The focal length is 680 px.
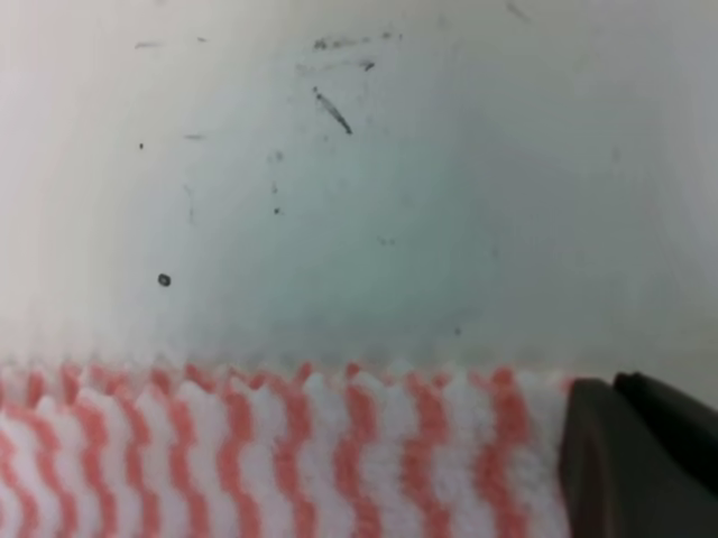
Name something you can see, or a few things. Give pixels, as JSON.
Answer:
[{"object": "towel", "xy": [281, 448]}]

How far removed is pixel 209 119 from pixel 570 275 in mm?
92

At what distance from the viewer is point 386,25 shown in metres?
0.14

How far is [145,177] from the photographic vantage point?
17.5 cm

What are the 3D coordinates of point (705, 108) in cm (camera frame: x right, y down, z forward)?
(6.3, -3.2, 12.0)

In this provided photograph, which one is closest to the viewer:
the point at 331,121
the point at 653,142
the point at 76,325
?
the point at 653,142

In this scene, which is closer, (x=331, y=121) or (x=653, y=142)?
(x=653, y=142)

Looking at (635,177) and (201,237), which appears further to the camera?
(201,237)

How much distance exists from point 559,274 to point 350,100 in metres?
0.06

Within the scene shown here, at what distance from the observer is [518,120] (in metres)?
0.13

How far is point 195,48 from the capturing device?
0.544 feet

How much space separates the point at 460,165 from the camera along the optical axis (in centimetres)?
13.9

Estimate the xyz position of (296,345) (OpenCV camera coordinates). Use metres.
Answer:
(-0.011, 0.013, 0.158)

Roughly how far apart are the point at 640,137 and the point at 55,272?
0.493ft

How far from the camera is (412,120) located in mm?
143

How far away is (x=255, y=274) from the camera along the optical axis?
0.16 metres

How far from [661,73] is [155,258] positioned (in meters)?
0.12

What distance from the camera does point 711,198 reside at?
0.12m
